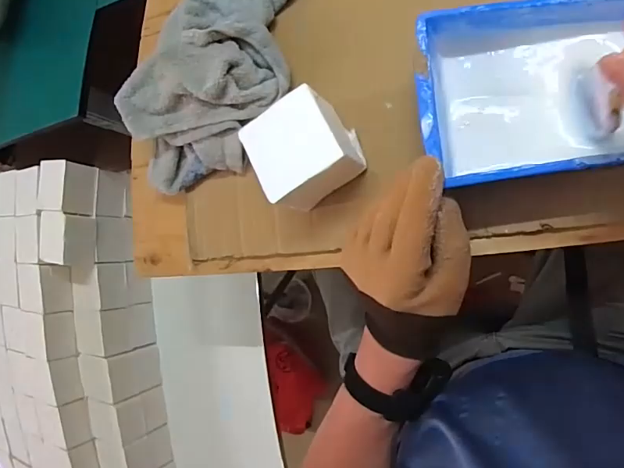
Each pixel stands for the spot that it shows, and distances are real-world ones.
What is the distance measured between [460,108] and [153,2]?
396 millimetres

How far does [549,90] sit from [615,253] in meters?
0.265

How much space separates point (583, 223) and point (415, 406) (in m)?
0.235

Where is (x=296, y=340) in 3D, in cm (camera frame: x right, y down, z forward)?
(-4.8, 25.4, 115.7)

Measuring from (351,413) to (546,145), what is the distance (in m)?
0.288

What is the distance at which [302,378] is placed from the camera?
1.141 meters

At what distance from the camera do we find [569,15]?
29.3 cm

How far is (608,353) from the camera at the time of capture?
44.1cm

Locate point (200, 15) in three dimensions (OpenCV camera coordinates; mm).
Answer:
(-118, -195, 414)

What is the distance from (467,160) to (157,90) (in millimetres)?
287

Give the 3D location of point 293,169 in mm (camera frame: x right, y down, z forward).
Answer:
(-14, -46, 355)

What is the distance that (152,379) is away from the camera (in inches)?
30.72

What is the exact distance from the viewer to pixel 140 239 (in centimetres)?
50.2

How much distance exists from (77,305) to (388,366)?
532mm

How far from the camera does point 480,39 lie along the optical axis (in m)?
0.334

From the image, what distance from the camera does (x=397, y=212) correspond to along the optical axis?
1.077 ft

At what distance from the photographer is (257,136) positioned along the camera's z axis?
0.366 m

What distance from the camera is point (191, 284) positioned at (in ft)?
2.410
